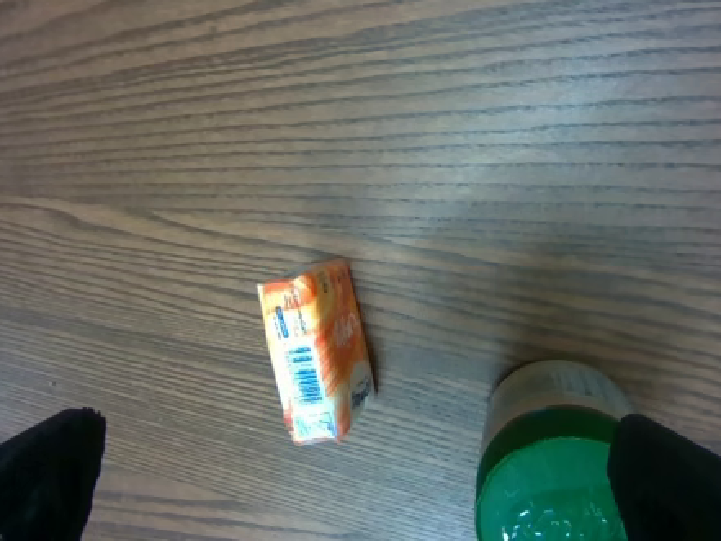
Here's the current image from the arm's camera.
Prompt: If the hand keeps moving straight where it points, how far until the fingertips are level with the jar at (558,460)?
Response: Around 5.1 cm

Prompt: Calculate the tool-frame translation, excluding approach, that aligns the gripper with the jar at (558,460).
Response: 6.3 cm right; 5.9 cm down

